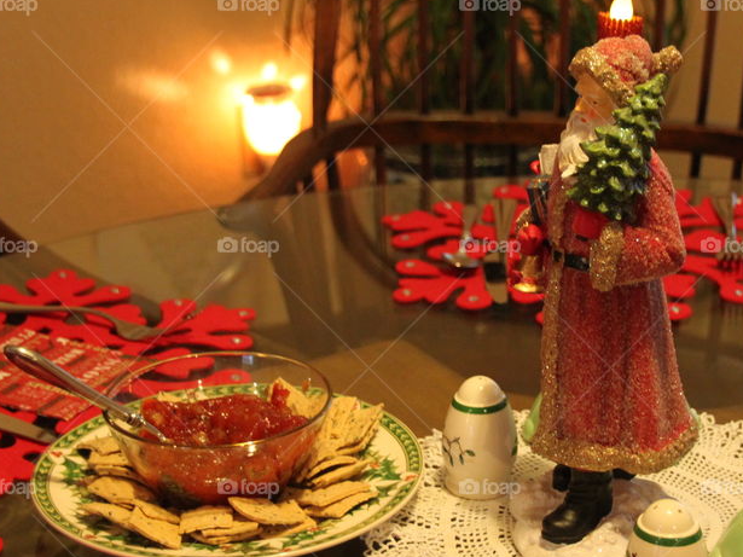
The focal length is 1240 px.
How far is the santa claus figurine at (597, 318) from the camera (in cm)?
90.7
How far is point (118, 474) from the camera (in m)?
0.983
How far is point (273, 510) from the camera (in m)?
0.927
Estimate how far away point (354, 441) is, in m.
1.023
